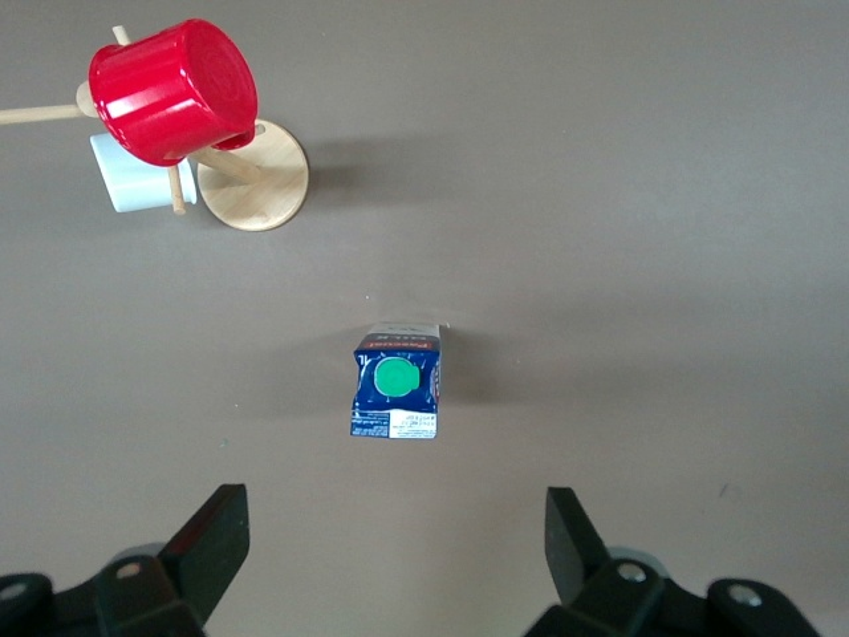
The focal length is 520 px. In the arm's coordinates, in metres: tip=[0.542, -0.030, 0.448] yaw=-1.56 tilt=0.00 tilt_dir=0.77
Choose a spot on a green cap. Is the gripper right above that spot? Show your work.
Green cap: at (395, 374)
Where the gripper would land: (417, 373)
Offset right in the picture ≈ -0.017 m
Offset up in the picture ≈ -0.001 m
Picture right, in the arm's axes = (cos(yaw), sin(yaw)) = (cos(-1.56), sin(-1.56)) = (0.011, -1.000)
Picture up, in the arm's axes = (-sin(yaw), cos(yaw)) = (1.000, 0.011)
Move = offset right × picture right + offset up × picture up = -0.017 × (0.011, -1.000) + (-0.001) × (1.000, 0.011) = (-0.001, 0.017) m
Goal = tip + move = (0.542, -0.030) + (-0.001, 0.017) = (0.541, -0.013) m
Distance to move = √((-0.001)² + 0.017²) = 0.017 m
Lined up (within 0.02 m)? 0.017 < 0.02, so yes
